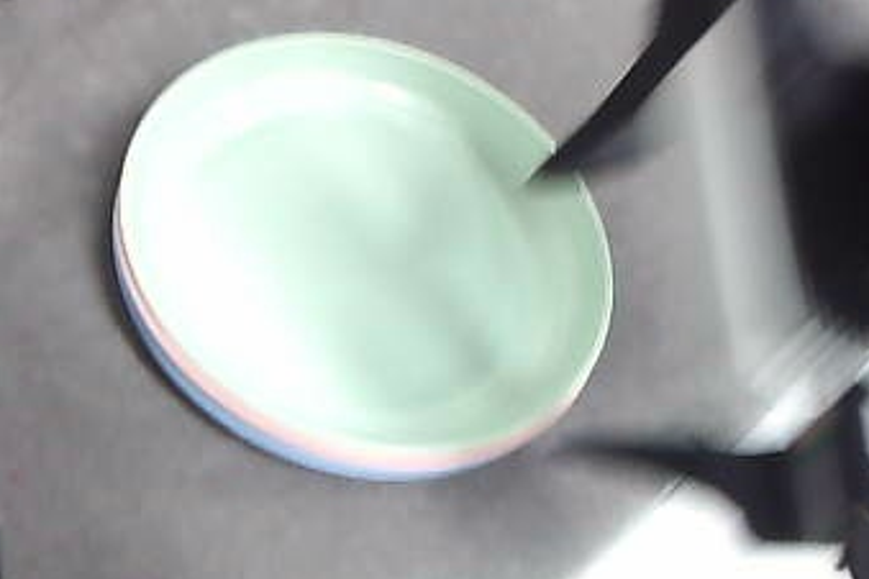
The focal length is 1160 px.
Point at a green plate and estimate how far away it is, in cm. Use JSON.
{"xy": [347, 265], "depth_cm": 48.4}
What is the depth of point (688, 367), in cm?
52.5
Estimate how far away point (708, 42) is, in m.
0.270
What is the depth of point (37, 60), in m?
0.500
